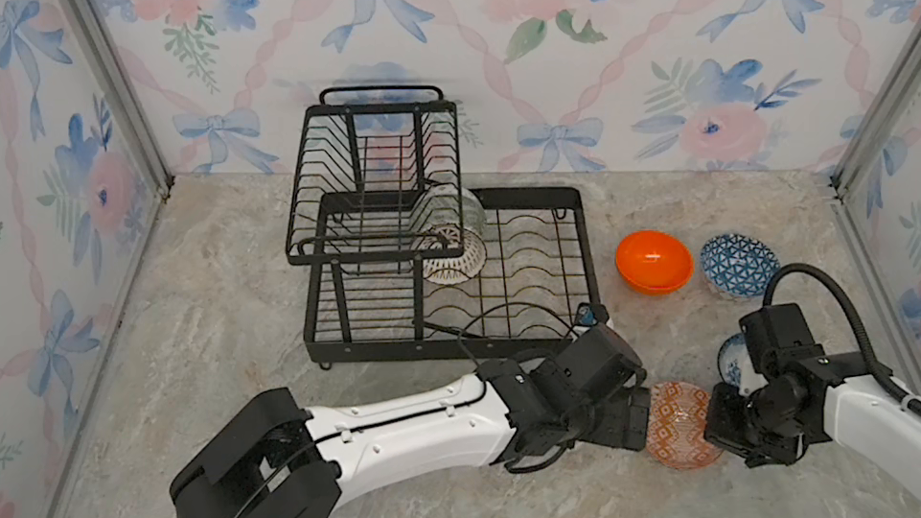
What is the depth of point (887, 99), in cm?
109.7
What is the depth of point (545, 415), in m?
0.608
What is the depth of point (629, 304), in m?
1.064
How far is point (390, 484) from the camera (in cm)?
53.0
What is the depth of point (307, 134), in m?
0.959
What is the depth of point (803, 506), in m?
0.879
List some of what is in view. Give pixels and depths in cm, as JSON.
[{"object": "green geometric pattern bowl", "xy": [469, 210], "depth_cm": 110.2}, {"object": "orange plastic bowl", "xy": [652, 263], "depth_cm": 106.8}]
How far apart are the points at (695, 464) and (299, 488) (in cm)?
60.4
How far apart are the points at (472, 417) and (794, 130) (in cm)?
88.9
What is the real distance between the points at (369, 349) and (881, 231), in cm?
86.4
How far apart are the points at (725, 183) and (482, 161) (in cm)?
41.8
